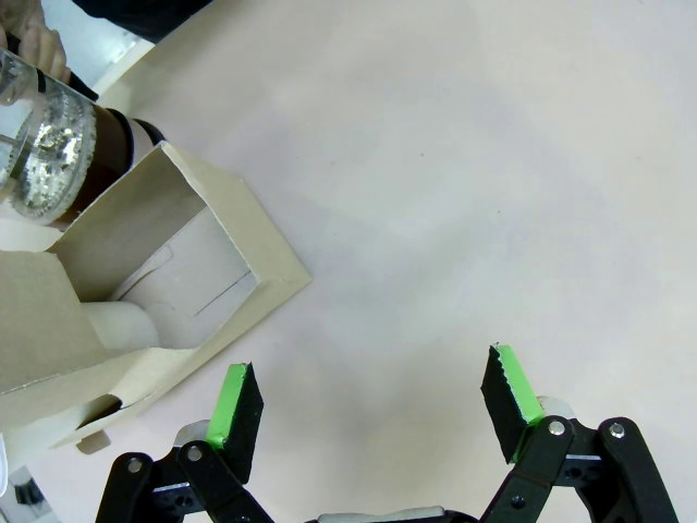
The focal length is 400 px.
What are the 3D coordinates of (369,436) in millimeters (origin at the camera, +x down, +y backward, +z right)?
(108, -237, 14)

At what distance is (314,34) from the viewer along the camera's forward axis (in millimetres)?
256

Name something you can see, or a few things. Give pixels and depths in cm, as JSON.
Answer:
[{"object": "carrier", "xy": [162, 282], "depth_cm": 26.3}]

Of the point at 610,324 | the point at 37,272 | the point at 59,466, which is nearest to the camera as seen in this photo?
the point at 37,272

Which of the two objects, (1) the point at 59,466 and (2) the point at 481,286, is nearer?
(2) the point at 481,286

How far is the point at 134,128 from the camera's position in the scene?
24.2 centimetres

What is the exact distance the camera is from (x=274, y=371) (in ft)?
0.813

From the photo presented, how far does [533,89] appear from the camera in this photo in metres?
0.231

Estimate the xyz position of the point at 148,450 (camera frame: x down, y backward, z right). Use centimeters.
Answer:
(14.3, -25.9, -15.7)

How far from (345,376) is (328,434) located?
41 mm

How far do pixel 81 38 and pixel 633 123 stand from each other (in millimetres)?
2164

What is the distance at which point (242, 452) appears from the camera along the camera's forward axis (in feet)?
0.338

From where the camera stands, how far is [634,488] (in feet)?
0.204

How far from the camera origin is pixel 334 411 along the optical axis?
241mm

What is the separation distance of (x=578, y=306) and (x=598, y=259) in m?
0.033

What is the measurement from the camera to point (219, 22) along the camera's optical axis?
26.9cm

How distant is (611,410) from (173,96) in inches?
15.55
